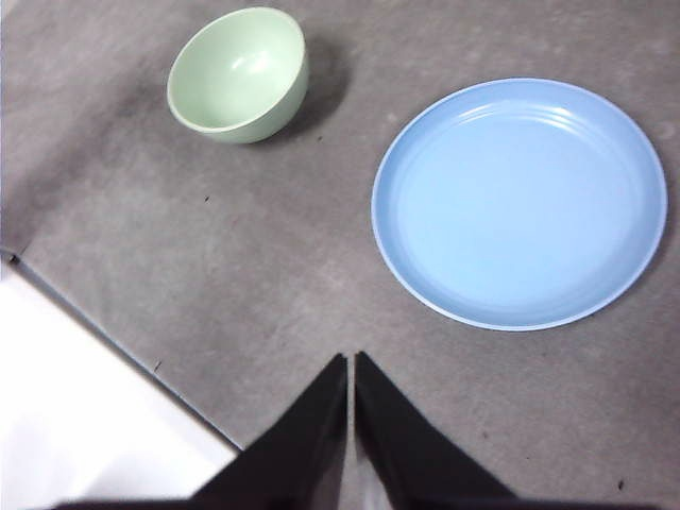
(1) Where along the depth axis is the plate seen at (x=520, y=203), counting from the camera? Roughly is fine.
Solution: roughly 366 mm
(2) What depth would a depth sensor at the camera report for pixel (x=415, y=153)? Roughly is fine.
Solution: roughly 400 mm
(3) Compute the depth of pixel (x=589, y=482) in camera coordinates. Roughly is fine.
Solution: roughly 295 mm
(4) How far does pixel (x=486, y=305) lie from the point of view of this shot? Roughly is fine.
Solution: roughly 346 mm
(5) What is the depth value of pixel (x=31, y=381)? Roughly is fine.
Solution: roughly 439 mm
